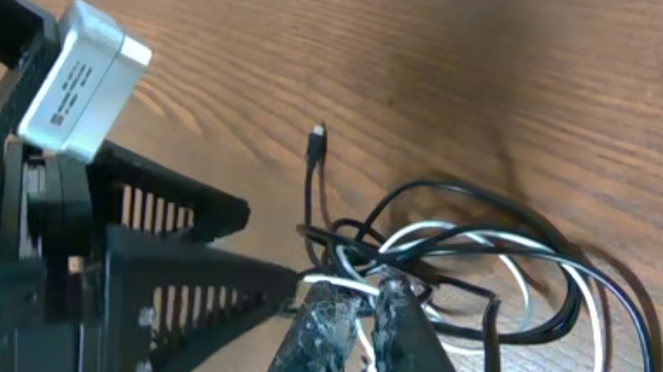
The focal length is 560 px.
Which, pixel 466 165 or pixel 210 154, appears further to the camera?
pixel 210 154

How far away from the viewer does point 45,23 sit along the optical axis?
16.6cm

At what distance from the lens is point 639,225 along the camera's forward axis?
272 millimetres

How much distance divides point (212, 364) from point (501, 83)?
11.29 inches

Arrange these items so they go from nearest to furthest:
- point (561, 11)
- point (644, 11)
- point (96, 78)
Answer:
point (96, 78) < point (644, 11) < point (561, 11)

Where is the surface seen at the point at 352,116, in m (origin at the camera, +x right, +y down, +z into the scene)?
(0.015, -0.049, 0.389)

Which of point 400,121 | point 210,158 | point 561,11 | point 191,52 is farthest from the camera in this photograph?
point 191,52

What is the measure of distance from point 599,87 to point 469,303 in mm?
137

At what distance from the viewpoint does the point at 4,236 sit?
0.539 ft

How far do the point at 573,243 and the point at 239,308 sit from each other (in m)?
0.177

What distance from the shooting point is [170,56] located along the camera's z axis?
0.533 metres

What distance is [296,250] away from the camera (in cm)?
39.8

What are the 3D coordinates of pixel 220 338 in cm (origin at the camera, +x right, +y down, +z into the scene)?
(-3.9, 5.4, 20.8)

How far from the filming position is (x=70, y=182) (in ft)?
0.648

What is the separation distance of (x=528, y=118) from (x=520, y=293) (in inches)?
3.80

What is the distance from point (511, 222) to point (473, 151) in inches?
1.88

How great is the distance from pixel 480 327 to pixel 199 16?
373mm

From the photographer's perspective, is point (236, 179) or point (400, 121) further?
point (236, 179)

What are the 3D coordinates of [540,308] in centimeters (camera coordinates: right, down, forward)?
(10.8, 6.3, 29.3)

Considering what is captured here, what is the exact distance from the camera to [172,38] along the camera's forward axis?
53.7cm

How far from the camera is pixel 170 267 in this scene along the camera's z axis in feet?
0.587

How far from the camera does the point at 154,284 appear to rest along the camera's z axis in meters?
0.177

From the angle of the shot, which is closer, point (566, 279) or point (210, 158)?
point (566, 279)
